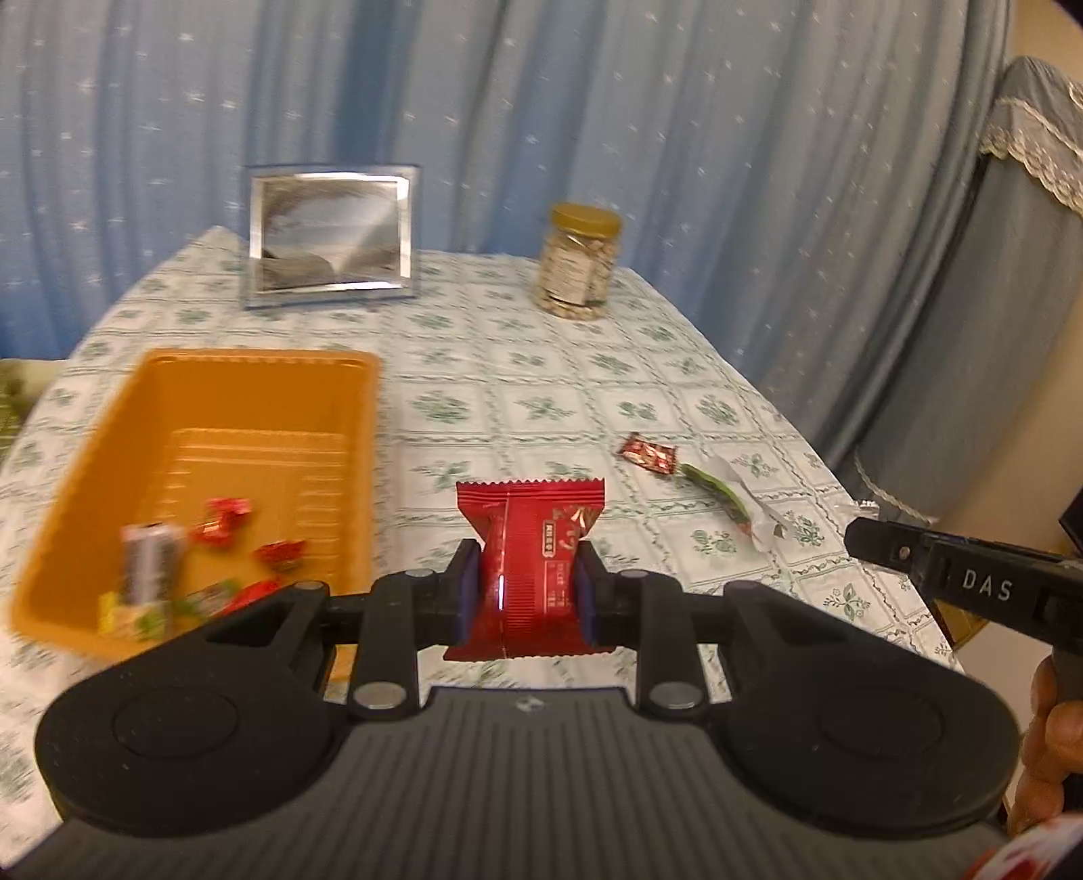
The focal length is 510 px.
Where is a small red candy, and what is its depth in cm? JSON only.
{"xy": [647, 452], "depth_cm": 44.5}
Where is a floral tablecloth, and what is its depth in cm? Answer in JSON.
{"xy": [542, 380], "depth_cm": 52.3}
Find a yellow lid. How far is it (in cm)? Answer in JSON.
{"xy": [587, 220], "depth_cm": 60.1}
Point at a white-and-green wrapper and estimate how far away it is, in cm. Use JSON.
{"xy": [738, 498], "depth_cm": 39.8}
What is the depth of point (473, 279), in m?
0.717
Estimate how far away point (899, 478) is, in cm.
112.0
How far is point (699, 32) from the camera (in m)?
0.672
